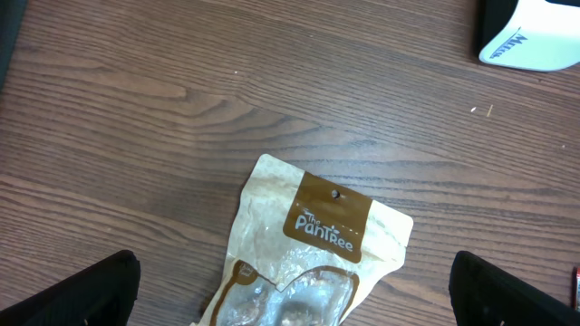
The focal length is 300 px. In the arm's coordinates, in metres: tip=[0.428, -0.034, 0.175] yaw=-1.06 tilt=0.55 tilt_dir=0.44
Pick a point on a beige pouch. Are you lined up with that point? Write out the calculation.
Beige pouch: pixel (319, 239)
Going straight down, the gripper lands at: (281, 220)
Error right in the image ≈ 0.032 m
Error up in the image ≈ -0.015 m
Image right, in the arm's axes = (cos(yaw), sin(yaw)) = (cos(-1.06), sin(-1.06)) = (0.489, -0.872)
Image up, in the arm's axes = (-sin(yaw), cos(yaw)) = (0.872, 0.489)
Move = error right × image right + error up × image up = 0.032 × (0.489, -0.872) + (-0.015) × (0.872, 0.489) = (0.003, -0.035) m
New position = tip + move = (0.428, -0.034) + (0.003, -0.035) = (0.431, -0.069) m
Distance to move = √(0.003² + (-0.035)²) = 0.035 m
Lined up (within 0.02 m)? 0.035 ≥ 0.02, so no
